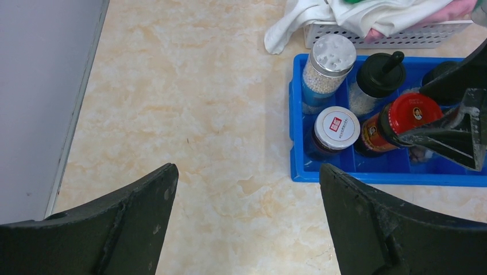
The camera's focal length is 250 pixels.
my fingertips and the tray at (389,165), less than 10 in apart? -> no
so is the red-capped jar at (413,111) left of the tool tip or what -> no
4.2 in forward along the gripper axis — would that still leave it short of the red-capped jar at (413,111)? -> yes
